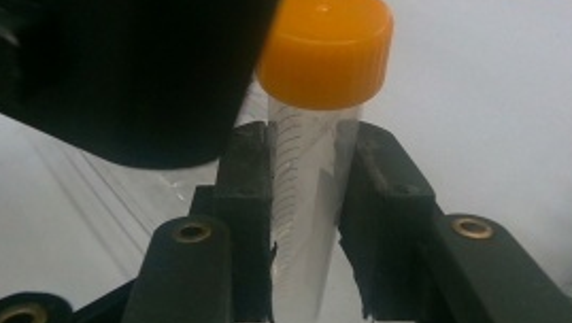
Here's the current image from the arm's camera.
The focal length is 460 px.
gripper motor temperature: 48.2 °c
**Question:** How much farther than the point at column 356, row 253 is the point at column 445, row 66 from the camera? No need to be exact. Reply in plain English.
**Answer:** Depth difference is 0.24m.

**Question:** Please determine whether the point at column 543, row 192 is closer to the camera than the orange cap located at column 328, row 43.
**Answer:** nope

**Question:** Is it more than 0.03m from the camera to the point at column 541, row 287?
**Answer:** yep

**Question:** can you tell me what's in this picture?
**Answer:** a clear tube with graduation marks and an orange cap sits between the dark jaws of a gripper.

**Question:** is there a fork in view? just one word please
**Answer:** no

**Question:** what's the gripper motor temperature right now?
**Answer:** the gripper motor is at 48.2 °c.

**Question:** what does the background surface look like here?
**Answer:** it's a plain, pale whitish-grey surface.

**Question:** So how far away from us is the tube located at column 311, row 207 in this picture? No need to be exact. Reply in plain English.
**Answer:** 0.09m or so.

